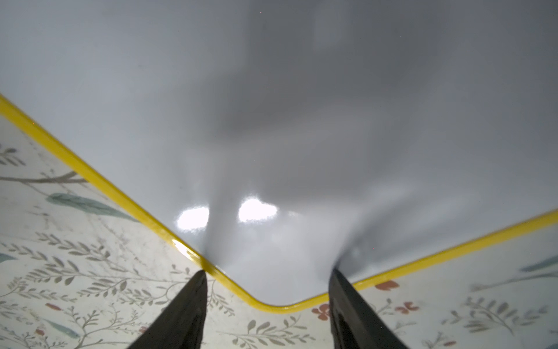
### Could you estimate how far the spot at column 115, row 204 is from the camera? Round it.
approximately 8 cm

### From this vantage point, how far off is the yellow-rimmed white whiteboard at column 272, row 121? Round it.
approximately 6 cm

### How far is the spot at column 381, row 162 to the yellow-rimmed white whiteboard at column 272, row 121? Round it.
approximately 4 cm

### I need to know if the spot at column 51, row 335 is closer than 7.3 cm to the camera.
no

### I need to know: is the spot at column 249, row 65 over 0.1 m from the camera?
no

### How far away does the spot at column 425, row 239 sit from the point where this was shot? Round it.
approximately 8 cm

